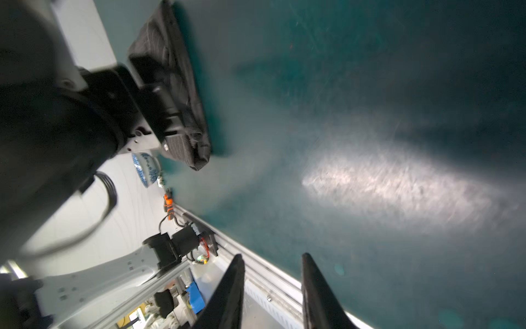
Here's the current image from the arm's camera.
The cloth seen at (159, 42) lies to the gripper's left.
The approach-axis offset between the TCP and the cloth seen at (159, 42) is 0.255 m.
On the wrist cam picture, the cloth seen at (159, 42) is away from where the fingers aim, vertically, by 0.109 m up.
